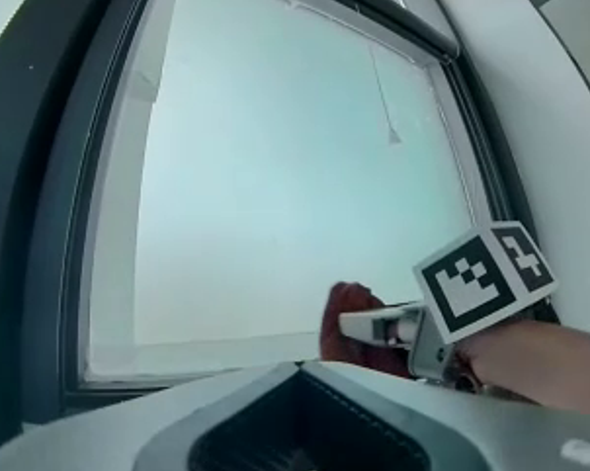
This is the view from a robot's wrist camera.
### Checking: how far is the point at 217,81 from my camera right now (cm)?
45 cm.

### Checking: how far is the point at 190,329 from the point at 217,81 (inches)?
15 in.

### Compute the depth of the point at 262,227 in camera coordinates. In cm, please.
40 cm.

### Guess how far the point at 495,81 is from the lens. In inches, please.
28 in.

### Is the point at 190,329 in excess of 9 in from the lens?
Yes.

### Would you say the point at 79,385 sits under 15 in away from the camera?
Yes.

